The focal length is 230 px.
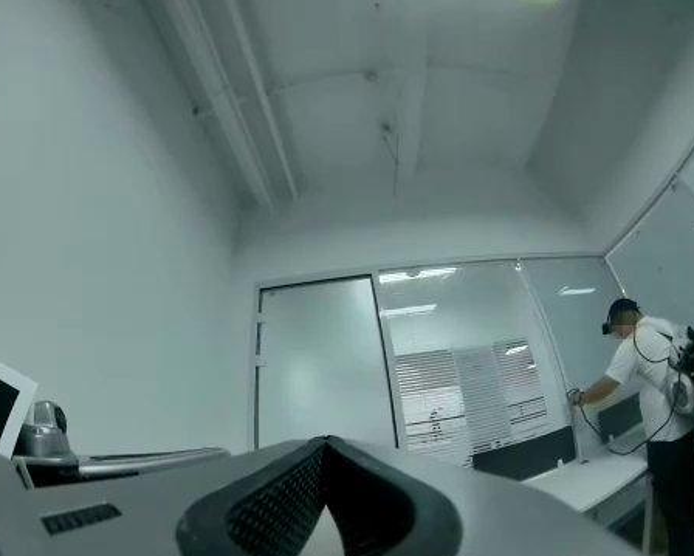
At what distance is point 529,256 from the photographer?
177.2 cm

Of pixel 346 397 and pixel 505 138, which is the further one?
pixel 505 138

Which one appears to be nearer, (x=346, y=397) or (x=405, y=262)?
(x=346, y=397)

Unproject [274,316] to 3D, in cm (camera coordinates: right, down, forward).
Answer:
(-52.6, 27.5, 163.4)

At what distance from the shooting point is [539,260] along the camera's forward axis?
5.803ft

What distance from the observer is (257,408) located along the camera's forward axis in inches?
50.45

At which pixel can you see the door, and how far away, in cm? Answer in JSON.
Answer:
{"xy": [315, 364], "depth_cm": 142.7}

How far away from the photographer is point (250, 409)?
4.103 ft

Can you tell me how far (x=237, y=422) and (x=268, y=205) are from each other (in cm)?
183.4

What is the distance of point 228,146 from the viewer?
1.838 meters

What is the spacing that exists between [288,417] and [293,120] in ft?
7.683

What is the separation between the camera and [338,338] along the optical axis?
4.974 ft

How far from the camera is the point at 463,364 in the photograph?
135.8 cm

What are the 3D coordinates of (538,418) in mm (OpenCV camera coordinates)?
(1274, 848, 1116)

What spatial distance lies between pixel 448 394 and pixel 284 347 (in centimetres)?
111.4

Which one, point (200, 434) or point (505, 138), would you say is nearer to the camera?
point (200, 434)

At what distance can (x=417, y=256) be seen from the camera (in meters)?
1.811

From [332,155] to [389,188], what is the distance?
63.7cm
